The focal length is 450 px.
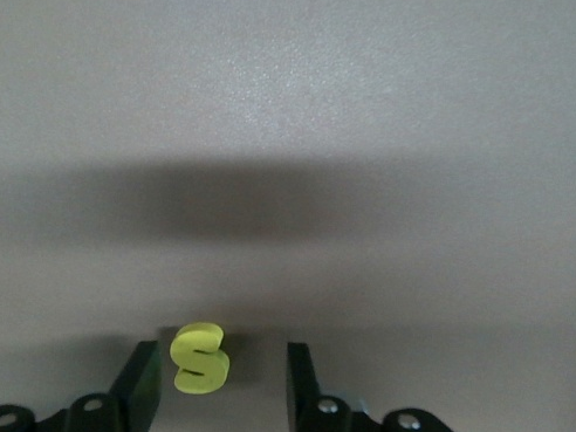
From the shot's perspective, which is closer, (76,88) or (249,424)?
(76,88)

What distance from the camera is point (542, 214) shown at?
16.6 centimetres

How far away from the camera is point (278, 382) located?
174 millimetres

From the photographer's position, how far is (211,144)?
0.160m

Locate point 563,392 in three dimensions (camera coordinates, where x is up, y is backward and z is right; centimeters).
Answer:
(-6.6, -17.7, 10.2)

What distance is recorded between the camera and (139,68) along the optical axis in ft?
0.509

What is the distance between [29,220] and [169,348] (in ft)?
0.233

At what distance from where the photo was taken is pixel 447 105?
16.0 centimetres

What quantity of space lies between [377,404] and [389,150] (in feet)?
0.314

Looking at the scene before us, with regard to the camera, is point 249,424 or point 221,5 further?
point 249,424

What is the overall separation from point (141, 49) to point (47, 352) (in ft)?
0.395

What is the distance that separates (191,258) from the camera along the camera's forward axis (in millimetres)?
166

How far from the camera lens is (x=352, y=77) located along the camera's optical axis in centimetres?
15.8

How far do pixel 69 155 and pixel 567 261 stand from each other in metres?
0.184

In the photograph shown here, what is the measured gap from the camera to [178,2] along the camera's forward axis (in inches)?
6.00

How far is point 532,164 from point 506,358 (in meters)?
0.072

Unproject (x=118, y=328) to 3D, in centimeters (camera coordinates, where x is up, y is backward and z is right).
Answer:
(-4.3, -16.9, -6.4)

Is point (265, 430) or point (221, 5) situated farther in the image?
point (265, 430)

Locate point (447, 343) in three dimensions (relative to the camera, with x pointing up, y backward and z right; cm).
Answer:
(-4.7, -17.3, 5.9)

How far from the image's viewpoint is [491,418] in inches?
6.99

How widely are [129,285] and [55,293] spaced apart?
29 millimetres
